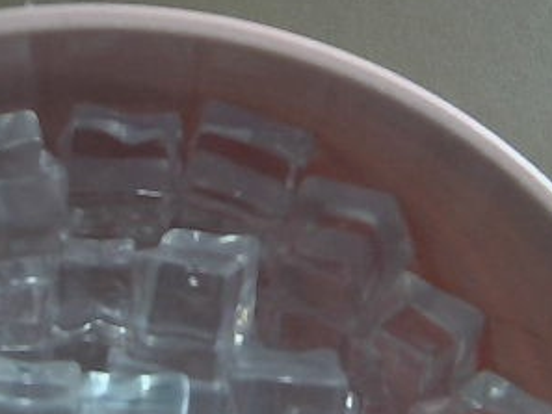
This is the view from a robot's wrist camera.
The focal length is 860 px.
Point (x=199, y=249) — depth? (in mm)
174 millimetres, roughly.

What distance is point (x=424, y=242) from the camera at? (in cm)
The depth is 17.9 centimetres.

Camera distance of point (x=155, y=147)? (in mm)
The camera is 172 millimetres from point (x=155, y=147).

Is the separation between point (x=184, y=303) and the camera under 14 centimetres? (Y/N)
N

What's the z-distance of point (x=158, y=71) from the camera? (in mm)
Somewhere near 144 millimetres.

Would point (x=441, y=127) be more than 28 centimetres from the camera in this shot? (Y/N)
N

